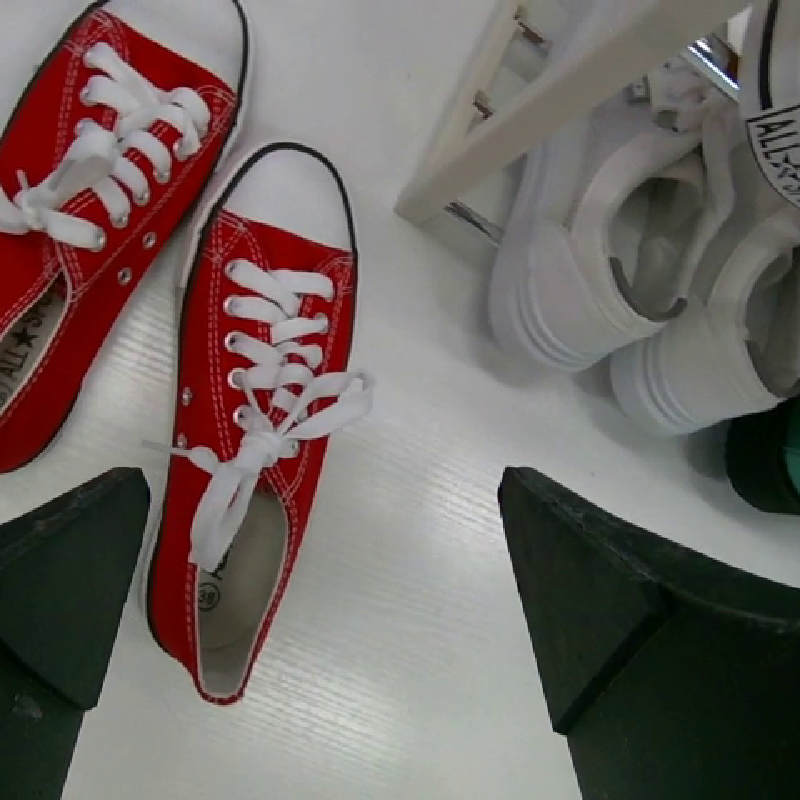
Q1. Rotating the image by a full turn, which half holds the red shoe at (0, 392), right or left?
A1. left

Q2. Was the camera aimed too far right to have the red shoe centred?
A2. yes

